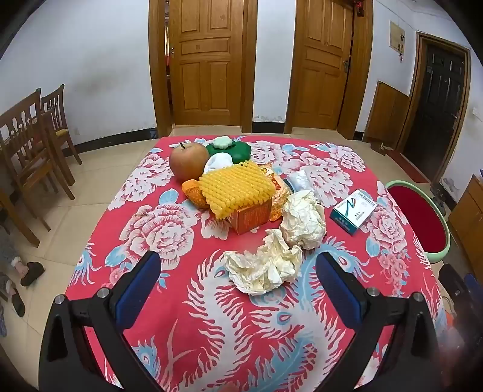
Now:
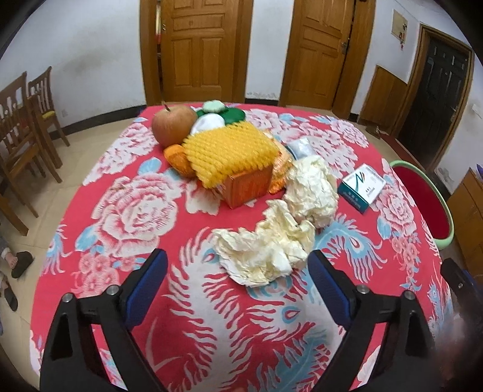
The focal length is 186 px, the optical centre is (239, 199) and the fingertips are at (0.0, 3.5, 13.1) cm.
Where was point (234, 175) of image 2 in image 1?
[239, 209]
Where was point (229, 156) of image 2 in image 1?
[235, 194]
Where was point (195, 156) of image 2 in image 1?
[208, 193]
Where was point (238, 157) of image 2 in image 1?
[243, 195]
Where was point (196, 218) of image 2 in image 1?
[209, 242]
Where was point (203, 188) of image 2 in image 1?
[215, 219]
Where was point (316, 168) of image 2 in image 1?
[306, 202]
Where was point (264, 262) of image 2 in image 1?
[262, 276]
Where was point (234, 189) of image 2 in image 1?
[240, 219]
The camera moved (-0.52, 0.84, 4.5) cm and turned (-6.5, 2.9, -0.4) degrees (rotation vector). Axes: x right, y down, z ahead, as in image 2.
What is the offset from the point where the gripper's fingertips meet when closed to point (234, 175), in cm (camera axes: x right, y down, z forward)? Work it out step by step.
Match in image 1: (239, 209)
Lens distortion: small
Corrected for the turn = (239, 209) rotated by (6.5, -2.9, 0.4) degrees = (230, 188)
Disparity in y = 188 - 175 = 13 px
Pixels from centre = 188 - 199 = -11 px
Depth = (focal length × move down - pixels from centre × move ahead) / disparity = (186 × 0.84 - (-11) × 4.5) / 13 = (156.24 - (-49.5)) / 13 = 205.74 / 13 = 15.8 cm
Right of the camera = (x - centre x) × depth / focal length = (234 - 239) × 15.8 / 186 = -0.4 cm
Down from the camera = (y - centre y) × depth / focal length = (175 - 199) × 15.8 / 186 = -2.0 cm
Offset = (right, down, depth) - fingertips = (-0.4, -2.0, 15.8) - (0.0, 3.5, 13.1) = (-0.4, -5.5, 2.7) cm
Between the fingers? no
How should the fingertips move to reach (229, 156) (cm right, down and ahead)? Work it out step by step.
Match in image 1: (235, 194)
Lens distortion: small
Corrected for the turn = (235, 194) rotated by (6.5, -2.9, 0.4) degrees = (226, 173)
Disparity in y = 173 - 156 = 17 px
Pixels from centre = 173 - 199 = -26 px
Depth = (focal length × move down - pixels from centre × move ahead) / disparity = (186 × 0.84 - (-26) × 4.5) / 17 = (156.24 - (-117)) / 17 = 273.24 / 17 = 16.1 cm
Right of the camera = (x - centre x) × depth / focal length = (229 - 239) × 16.1 / 186 = -0.9 cm
Down from the camera = (y - centre y) × depth / focal length = (156 - 199) × 16.1 / 186 = -3.7 cm
Offset = (right, down, depth) - fingertips = (-0.9, -3.7, 16.1) - (0.0, 3.5, 13.1) = (-0.9, -7.2, 3.0) cm
Between the fingers? no
